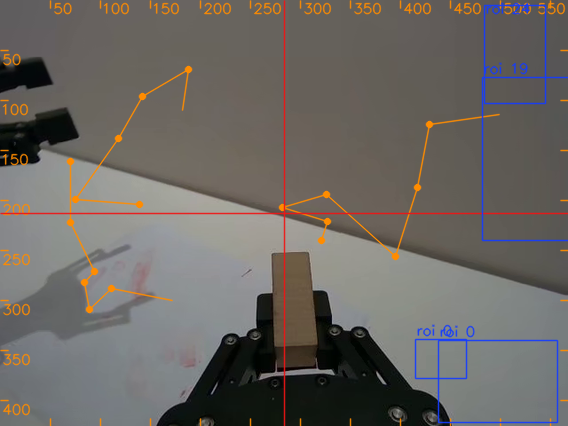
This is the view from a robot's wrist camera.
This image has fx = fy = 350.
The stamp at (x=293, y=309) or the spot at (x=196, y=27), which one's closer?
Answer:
The stamp at (x=293, y=309)
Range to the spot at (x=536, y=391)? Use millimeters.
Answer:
270 millimetres
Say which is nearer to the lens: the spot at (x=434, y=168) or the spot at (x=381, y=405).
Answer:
The spot at (x=381, y=405)
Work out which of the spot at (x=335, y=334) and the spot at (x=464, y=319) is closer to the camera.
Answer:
The spot at (x=335, y=334)
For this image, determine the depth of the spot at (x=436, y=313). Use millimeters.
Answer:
327 millimetres
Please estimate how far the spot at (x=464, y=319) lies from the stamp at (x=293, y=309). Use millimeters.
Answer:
244 millimetres
